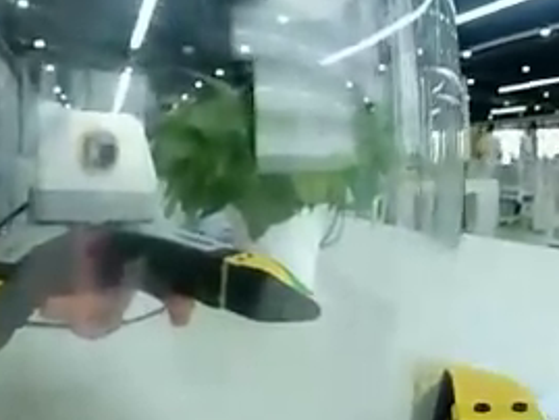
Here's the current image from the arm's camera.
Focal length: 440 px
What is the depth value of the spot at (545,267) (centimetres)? approx. 71.9 cm
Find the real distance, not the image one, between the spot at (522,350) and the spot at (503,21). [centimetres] approx. 431.7 cm
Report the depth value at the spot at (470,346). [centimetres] approx. 42.9 cm
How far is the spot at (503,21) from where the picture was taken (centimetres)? approx. 368.3 cm
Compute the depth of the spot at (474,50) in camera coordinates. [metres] approx. 4.310 m
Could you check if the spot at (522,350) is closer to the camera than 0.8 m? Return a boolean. true
